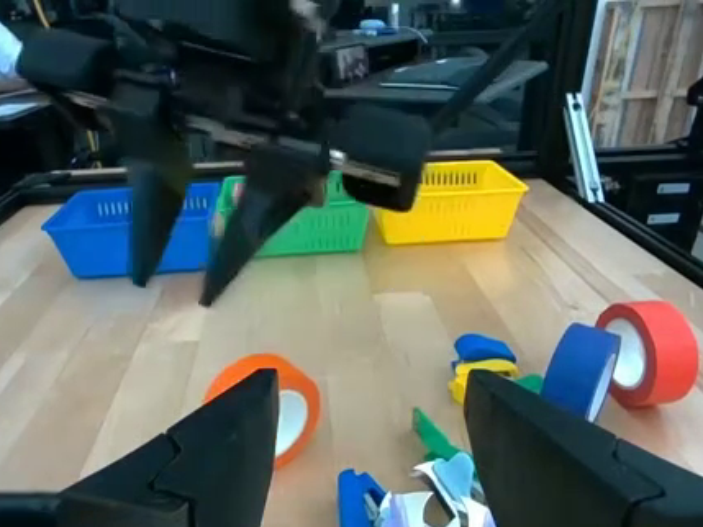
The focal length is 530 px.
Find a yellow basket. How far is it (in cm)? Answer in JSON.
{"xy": [471, 193], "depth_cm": 51.2}
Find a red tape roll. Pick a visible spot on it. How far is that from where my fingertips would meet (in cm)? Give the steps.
Where the fingertips would meet: at (370, 393), depth ~ 11.0 cm
Red tape roll: at (656, 367), depth ~ 29.2 cm
Ahead = object depth - fingertip depth = 29.2 - 11.0 = 18.2 cm
Right of the fingertips ~ 17.6 cm
Down from the fingertips ~ 1.8 cm
Straight-line distance = sqrt(ahead**2 + right**2 + down**2) = sqrt(18.2**2 + 17.6**2 + 1.8**2) = 25.4 cm
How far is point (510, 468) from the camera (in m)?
0.085
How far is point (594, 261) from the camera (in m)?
0.498
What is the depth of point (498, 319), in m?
0.413
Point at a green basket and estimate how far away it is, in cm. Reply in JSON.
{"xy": [325, 229], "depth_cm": 51.2}
